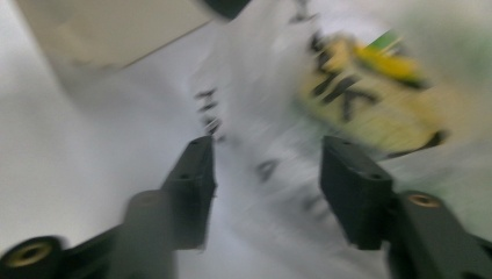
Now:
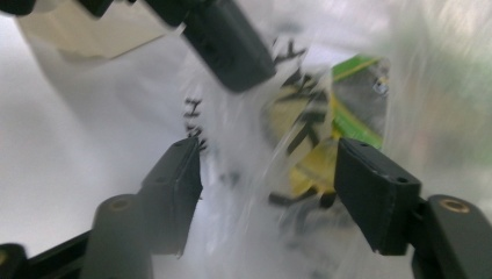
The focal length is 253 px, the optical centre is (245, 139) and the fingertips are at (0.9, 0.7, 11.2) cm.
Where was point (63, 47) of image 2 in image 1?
[76, 58]
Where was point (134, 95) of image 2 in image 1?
[148, 95]
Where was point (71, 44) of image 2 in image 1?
[85, 55]
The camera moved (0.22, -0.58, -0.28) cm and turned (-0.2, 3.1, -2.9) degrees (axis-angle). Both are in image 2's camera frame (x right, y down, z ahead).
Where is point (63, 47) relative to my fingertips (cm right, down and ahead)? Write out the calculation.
In image 1: (76, 58)
Lens distortion: small
Corrected for the turn = (76, 58) rotated by (0.2, -3.1, 2.9) degrees = (60, 45)
Shift in x = 60 - 63 = -3 px, too small to triangulate
Depth ≈ 20.9 cm
Right of the camera ≈ -15.2 cm
Down from the camera ≈ -7.7 cm
From the fingertips = (right, down, depth) - fingertips = (-15.2, -7.7, 20.9) - (0.9, 0.7, 11.2) = (-16.1, -8.4, 9.7) cm
Between the fingers? no
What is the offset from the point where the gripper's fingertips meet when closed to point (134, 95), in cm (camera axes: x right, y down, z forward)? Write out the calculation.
In image 1: (148, 95)
Lens distortion: small
Corrected for the turn = (148, 95) rotated by (0.2, -3.1, 2.9) degrees = (134, 88)
Shift in y = 88 - 95 = -7 px, too small to triangulate
Depth ≈ 19.0 cm
Right of the camera = (x - centre x) × depth / focal length = (134 - 245) × 19.0 / 253 = -8.3 cm
Down from the camera = (y - centre y) × depth / focal length = (95 - 139) × 19.0 / 253 = -3.3 cm
From the fingertips = (right, down, depth) - fingertips = (-8.3, -3.3, 19.0) - (0.9, 0.7, 11.2) = (-9.2, -4.0, 7.8) cm
Between the fingers? no
